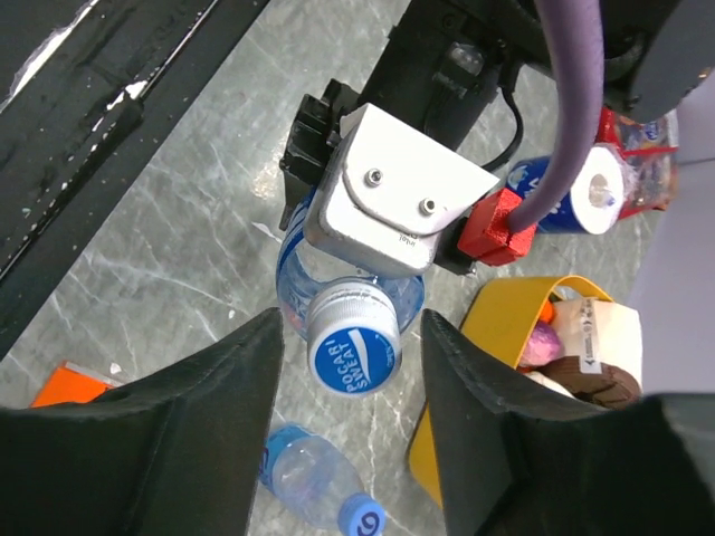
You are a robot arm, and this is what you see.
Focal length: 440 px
In camera depth, does carrying the blue cap at pixel (361, 518) to the bottle cap at pixel (353, 332) take it farther from the lens or closer to the lens? closer
Relative to the photo, should the blue cap at pixel (361, 518) be pushed down or up so it arrives at the bottle cap at pixel (353, 332)? up
